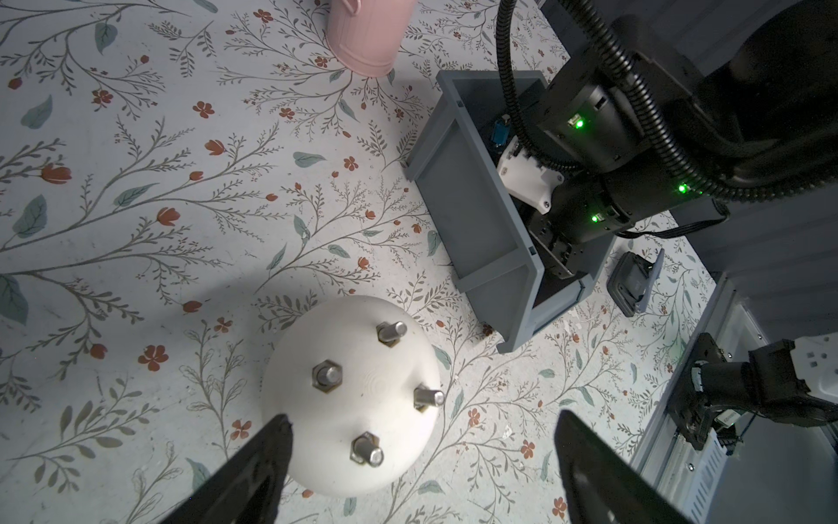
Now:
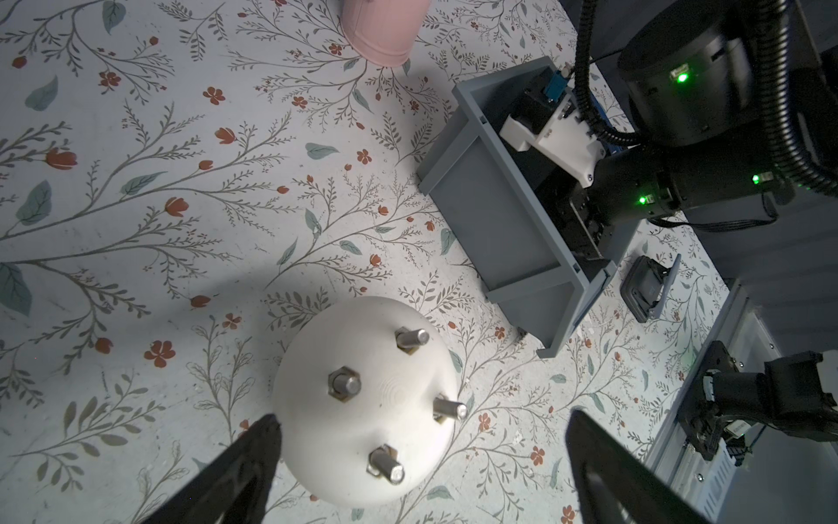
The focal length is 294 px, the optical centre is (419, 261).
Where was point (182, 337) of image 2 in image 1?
[175, 341]
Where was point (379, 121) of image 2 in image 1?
[365, 129]
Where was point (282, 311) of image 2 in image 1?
[272, 314]
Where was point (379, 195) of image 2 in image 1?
[366, 200]
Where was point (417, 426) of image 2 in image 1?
[398, 414]
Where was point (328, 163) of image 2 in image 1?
[315, 171]
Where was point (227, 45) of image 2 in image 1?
[216, 61]
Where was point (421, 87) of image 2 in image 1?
[406, 95]
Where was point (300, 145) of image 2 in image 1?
[287, 154]
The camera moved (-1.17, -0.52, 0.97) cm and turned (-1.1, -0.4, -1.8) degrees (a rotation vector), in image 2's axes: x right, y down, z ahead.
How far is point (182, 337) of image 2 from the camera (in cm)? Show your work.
Same point in image 1: (175, 341)
Lens distortion: small
Corrected for the turn = (175, 341) rotated by (1.1, 0.4, 1.8) degrees = (177, 327)
Shift in y = 327 − 337 = -10 px
Pixels from centre = 327 − 261 = 66 px
Depth = (focal length × move down − pixels from centre × move ahead) / shift = (294 × (-0.52) − 66 × 0.97) / (-10) = (-152.88 − 64.02) / (-10) = -216.9 / (-10) = 21.7 cm
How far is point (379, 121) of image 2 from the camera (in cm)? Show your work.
Same point in image 1: (365, 129)
Lens distortion: small, but non-square pixels can throw off triangulation
Depth ≈ 34.4 cm
